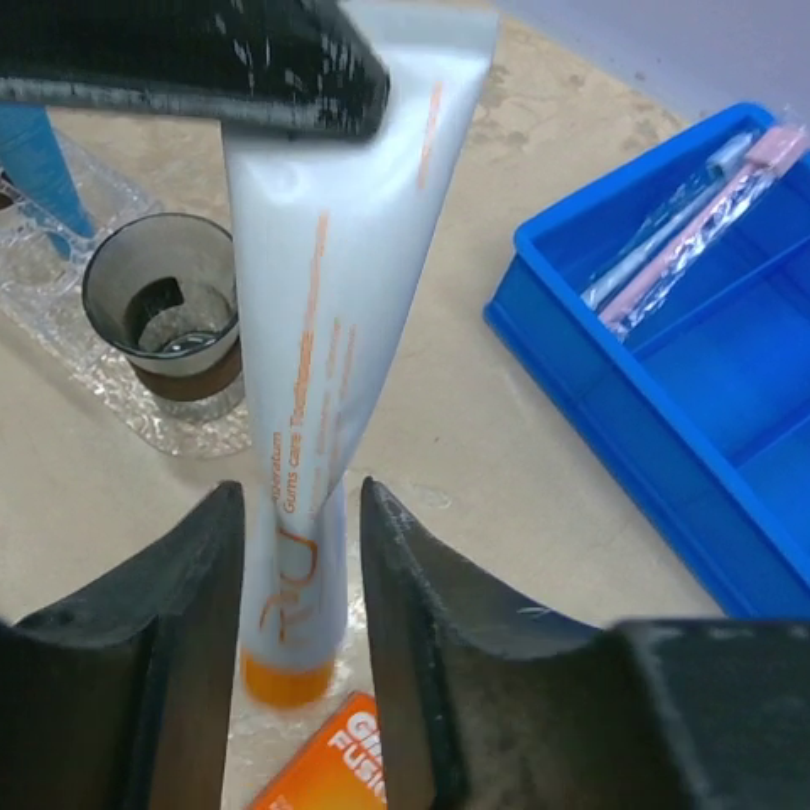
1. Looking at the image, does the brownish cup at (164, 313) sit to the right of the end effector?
no
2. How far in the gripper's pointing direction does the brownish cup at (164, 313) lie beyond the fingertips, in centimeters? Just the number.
21.6
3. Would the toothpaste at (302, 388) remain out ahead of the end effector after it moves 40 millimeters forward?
no
